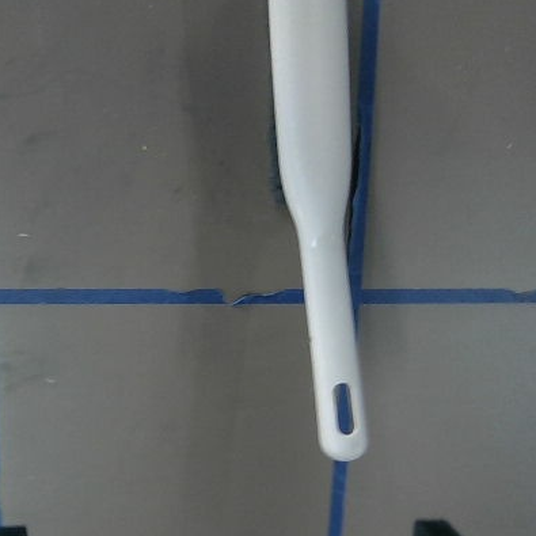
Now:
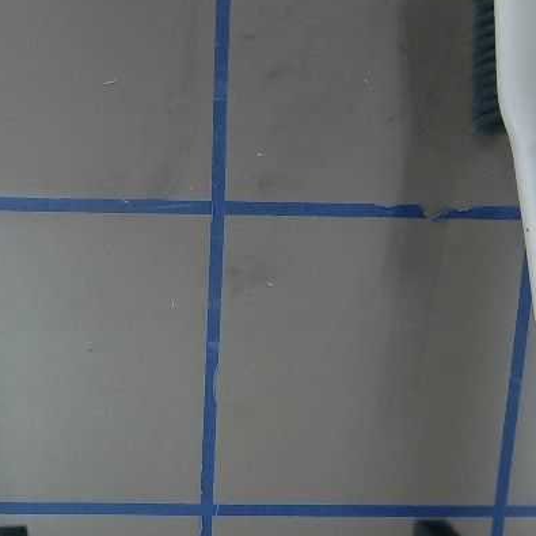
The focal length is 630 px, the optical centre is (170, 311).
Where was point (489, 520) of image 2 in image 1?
out of view
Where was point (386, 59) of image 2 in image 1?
[166, 120]
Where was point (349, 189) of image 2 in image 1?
[133, 272]
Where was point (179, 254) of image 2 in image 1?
out of view
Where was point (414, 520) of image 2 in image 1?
out of view
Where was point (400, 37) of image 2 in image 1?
[183, 94]
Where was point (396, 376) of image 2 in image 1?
[203, 476]
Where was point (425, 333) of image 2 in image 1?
[232, 429]
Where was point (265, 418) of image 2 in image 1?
[56, 525]
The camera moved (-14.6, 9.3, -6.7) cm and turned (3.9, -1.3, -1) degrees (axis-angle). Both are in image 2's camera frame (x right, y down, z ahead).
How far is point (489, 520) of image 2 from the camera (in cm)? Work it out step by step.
Match in image 1: out of view, so can't triangulate
Depth: about 51.3 cm
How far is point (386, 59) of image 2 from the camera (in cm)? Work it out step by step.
Match in image 1: (166, 120)
Lens distortion: small
With the camera's turn undone = (166, 120) rotated by (-3.9, 1.3, 1) degrees = (183, 166)
Shift in x = 183 - 386 = -203 px
Pixels from centre = 183 - 170 = 13 px
Depth = (focal length * move right - pixels from centre * move ahead) / shift = (630 * (-14.6) - 13 * (-6.7)) / (-203) = (-9198 - (-87.1)) / (-203) = -9110.9 / (-203) = 44.9 cm
